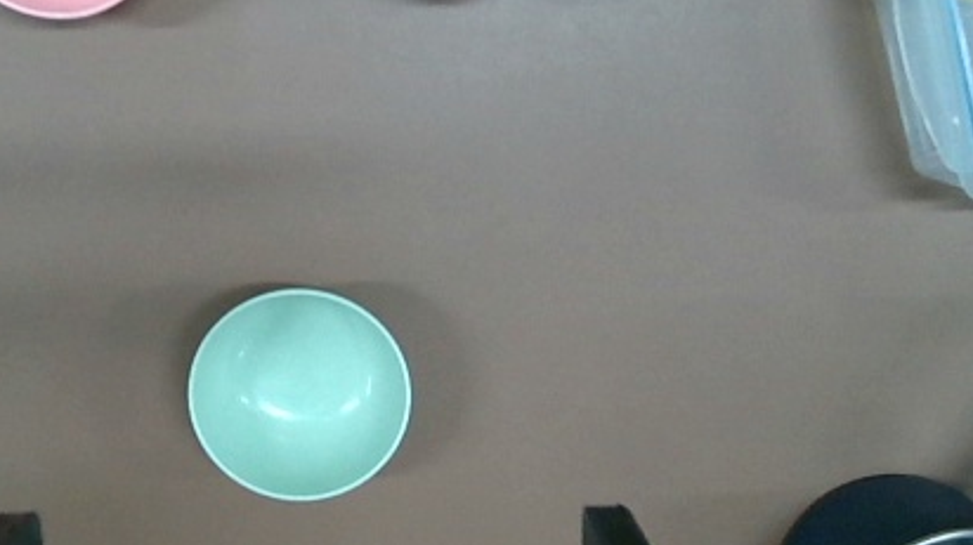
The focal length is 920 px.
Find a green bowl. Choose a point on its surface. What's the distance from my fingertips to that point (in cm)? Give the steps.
Where the fingertips would meet: pixel (316, 520), depth ≈ 16.4 cm
Green bowl: pixel (303, 392), depth ≈ 60.0 cm
Ahead = object depth - fingertip depth = 60.0 - 16.4 = 43.6 cm
Right of the fingertips ≈ -3.7 cm
Down from the fingertips ≈ 7.5 cm
Straight-line distance = √(ahead² + right² + down²) = √(43.6² + (-3.7)² + 7.5²) = 44.4 cm
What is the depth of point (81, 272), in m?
0.60
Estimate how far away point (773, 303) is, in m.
0.60
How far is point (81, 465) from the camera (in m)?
0.62
